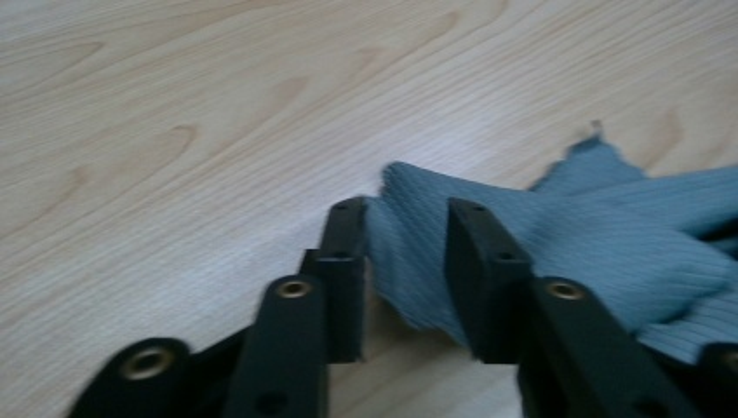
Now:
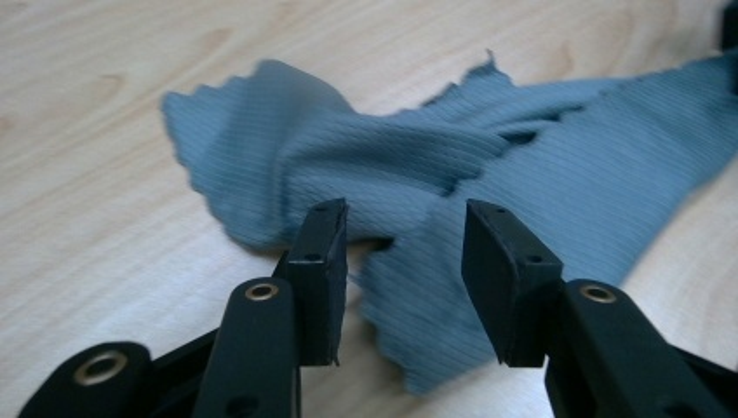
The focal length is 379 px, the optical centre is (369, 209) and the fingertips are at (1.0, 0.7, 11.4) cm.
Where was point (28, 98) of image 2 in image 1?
[101, 149]
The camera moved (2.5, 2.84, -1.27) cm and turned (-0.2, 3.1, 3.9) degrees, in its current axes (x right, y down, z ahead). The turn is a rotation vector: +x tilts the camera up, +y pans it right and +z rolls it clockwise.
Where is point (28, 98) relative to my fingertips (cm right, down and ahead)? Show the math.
In image 1: (101, 149)
Lens distortion: small
Without the rotation = (101, 149) rotated by (0.2, -3.1, -3.9) degrees = (65, 165)
Parallax in y = 165 - 98 = 67 px
Pixels from centre = 165 - 209 = -44 px
Depth = (focal length * move down - pixels from centre * move ahead) / parallax = (379 * 2.84 - (-44) * (-1.27)) / 67 = (1076.36 - 55.88) / 67 = 1020.48 / 67 = 15.2 cm
Right of the camera = (x - centre x) * depth / focal length = (28 - 369) * 15.2 / 379 = -13.7 cm
Down from the camera = (y - centre y) * depth / focal length = (98 - 209) * 15.2 / 379 = -4.5 cm
Offset = (right, down, depth) - fingertips = (-13.7, -4.5, 15.2) - (1.0, 0.7, 11.4) = (-14.7, -5.2, 3.8) cm
Would closing now pinch that exact spot? no
